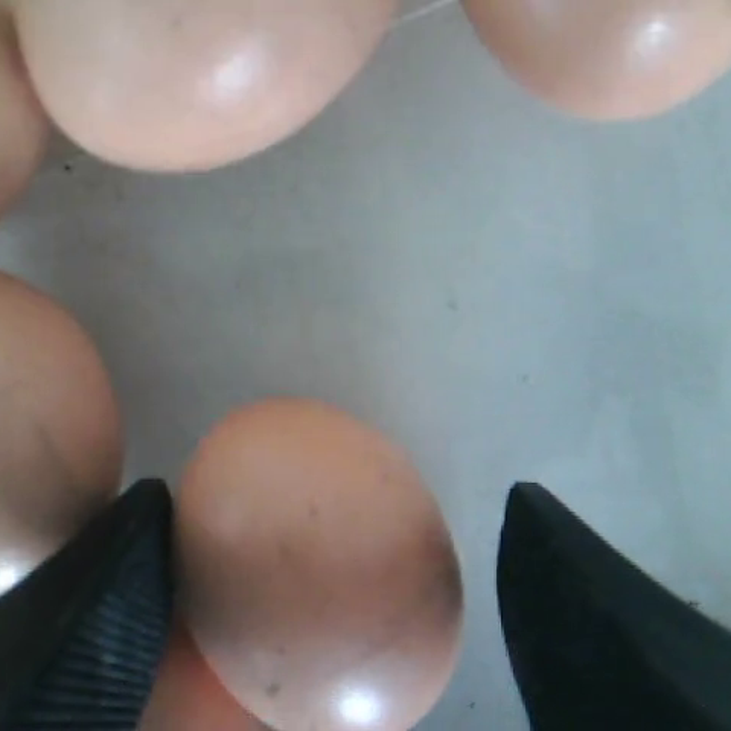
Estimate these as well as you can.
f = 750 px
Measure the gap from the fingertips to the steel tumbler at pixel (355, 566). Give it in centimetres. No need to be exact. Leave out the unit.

steel tumbler not visible

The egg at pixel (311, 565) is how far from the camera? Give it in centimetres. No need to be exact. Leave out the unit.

10

